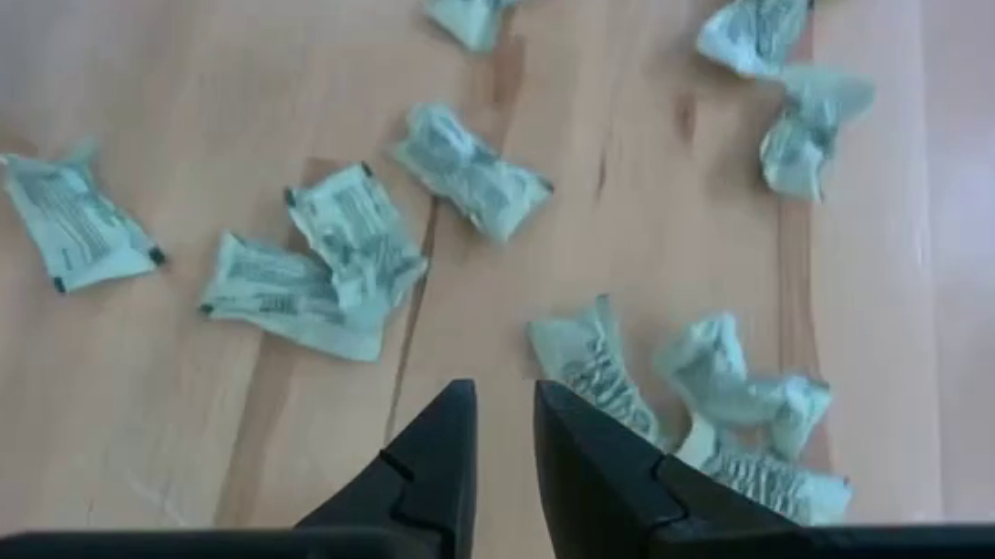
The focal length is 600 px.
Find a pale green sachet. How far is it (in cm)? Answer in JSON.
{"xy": [497, 192], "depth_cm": 19.0}
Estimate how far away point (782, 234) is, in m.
0.205
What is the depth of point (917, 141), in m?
0.218
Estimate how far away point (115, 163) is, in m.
0.195
